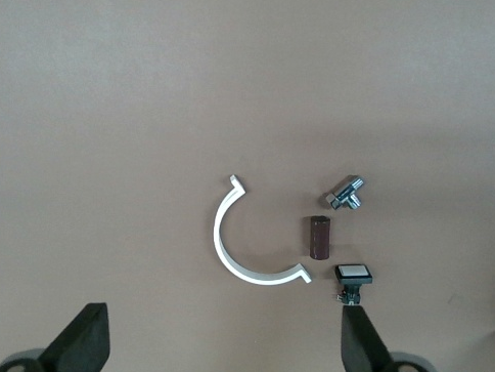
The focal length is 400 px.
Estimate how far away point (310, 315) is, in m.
0.641
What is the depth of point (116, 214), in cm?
59.4
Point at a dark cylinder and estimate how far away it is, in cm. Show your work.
Position in the image: (320, 223)
Edge pixels: (320, 216), (320, 259)
Size in the image = 259 - 216 = 43 px
True size ~ 6.6 cm
Distance = focal length * true size / size in the image = 400 * 6.6 / 43 = 61.4 cm
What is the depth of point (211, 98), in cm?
56.2
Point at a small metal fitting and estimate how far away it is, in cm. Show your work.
Position in the image: (343, 196)
Edge pixels: (334, 208), (362, 185)
Size in the image = sqrt((362 - 334)**2 + (208 - 185)**2) = 36 px
True size ~ 5.5 cm
Distance = focal length * true size / size in the image = 400 * 5.5 / 36 = 61.1 cm
